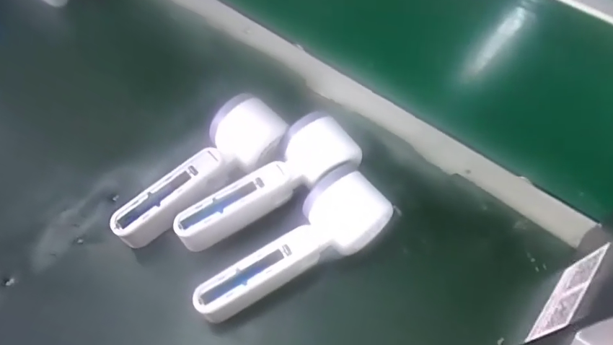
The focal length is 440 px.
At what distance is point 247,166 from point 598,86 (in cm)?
51.0

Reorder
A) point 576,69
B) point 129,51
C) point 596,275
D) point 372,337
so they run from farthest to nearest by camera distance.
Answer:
point 129,51, point 576,69, point 372,337, point 596,275

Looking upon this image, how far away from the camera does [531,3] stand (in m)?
0.603

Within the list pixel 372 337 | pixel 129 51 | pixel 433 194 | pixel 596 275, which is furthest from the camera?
pixel 129 51

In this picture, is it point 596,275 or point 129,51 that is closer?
point 596,275

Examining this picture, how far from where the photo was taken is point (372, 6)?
0.630 meters

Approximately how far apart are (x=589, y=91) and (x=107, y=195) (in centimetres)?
61.9

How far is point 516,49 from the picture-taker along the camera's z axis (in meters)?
0.629

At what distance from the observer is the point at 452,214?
1.290 ft

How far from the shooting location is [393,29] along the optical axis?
0.648 m

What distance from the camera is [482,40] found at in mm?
641

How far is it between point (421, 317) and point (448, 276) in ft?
0.137

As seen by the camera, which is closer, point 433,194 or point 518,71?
point 433,194

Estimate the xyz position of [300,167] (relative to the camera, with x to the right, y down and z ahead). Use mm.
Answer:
(-5, -5, 374)

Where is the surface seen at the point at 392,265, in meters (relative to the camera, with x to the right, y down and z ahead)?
(0.074, 0.079, 0.377)

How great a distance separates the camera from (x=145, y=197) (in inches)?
13.72

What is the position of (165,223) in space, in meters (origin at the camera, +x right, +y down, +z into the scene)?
(-0.115, 0.042, 0.361)

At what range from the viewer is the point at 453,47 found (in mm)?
655

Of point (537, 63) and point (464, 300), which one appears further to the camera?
point (537, 63)

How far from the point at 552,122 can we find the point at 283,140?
46.4 cm

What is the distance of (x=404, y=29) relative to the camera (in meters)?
0.648

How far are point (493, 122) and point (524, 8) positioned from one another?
0.540ft

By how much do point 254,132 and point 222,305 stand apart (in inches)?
5.54
